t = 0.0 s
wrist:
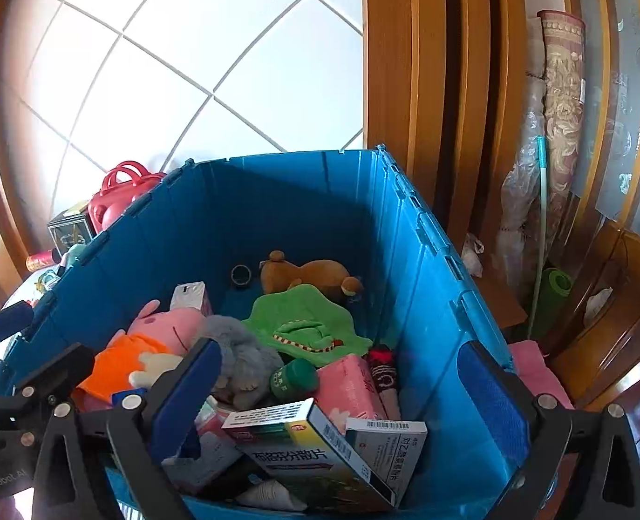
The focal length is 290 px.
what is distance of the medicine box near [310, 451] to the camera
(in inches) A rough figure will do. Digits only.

6

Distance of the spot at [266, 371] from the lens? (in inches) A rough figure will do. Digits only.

12

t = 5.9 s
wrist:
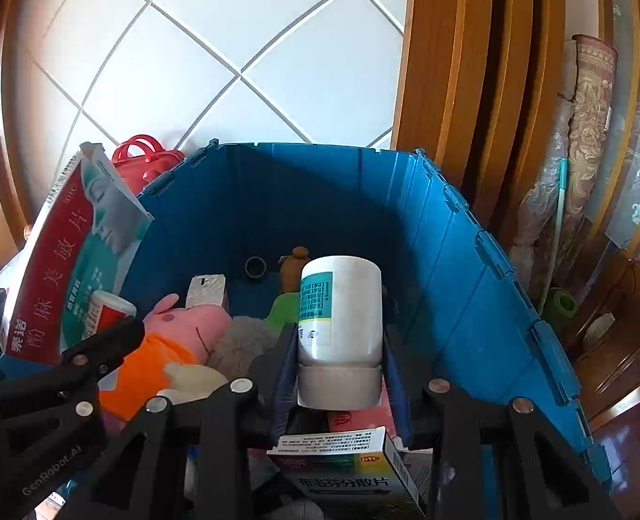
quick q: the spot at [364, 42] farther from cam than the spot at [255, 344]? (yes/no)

yes

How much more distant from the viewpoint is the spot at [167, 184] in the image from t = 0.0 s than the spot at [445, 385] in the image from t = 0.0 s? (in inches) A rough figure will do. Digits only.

10

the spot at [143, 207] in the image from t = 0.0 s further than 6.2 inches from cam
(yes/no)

yes

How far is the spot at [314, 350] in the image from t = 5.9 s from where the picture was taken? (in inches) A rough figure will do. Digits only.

4

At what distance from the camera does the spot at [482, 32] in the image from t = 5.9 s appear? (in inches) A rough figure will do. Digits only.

18

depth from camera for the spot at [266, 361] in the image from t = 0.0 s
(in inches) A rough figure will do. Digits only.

12

